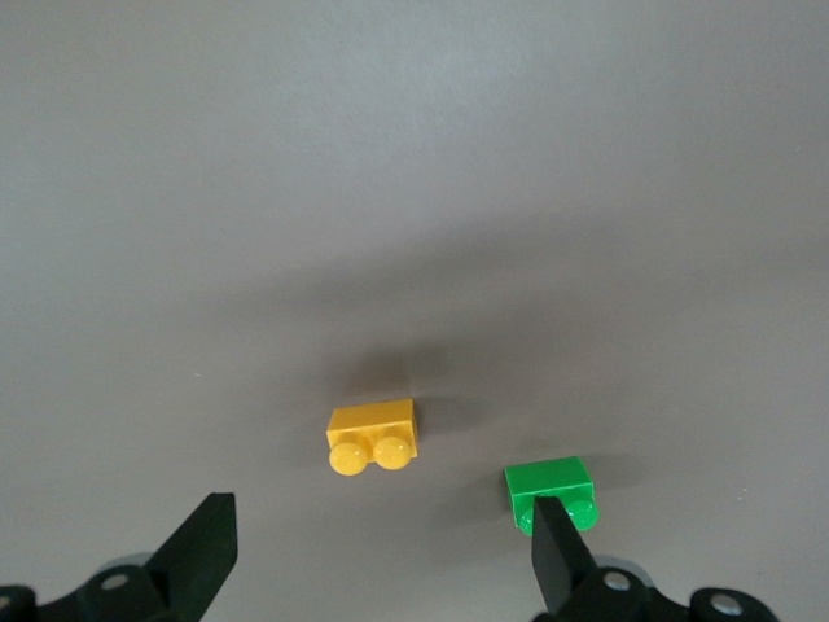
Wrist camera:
Sweeping your eyes across this photo in one direction, from which side, right or left, should you start so that the yellow block seen at [369, 433] is seen before the green brick seen at [562, 478]? Answer: left
Is a right pan the correct fix for the green brick seen at [562, 478] being off-centre? Answer: yes
